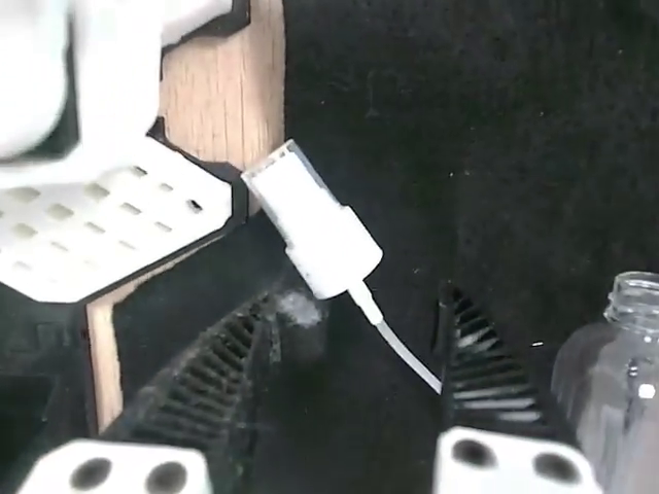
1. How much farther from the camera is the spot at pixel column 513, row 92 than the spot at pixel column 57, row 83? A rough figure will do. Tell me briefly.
Just about 7 cm.
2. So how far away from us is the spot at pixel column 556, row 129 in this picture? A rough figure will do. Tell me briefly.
About 14 cm.
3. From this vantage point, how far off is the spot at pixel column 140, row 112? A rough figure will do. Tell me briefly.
11 cm from the camera.
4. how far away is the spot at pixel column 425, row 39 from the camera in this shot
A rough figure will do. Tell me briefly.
That's 14 cm.
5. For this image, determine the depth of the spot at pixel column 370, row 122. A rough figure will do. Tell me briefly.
Roughly 14 cm from the viewpoint.
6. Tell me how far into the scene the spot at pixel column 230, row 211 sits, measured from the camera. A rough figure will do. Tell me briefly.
The spot at pixel column 230, row 211 sits about 14 cm away.
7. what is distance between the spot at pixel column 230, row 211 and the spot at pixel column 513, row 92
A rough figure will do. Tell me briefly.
9 cm or so.
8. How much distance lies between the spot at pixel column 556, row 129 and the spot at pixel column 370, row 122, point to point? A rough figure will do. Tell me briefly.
approx 6 cm
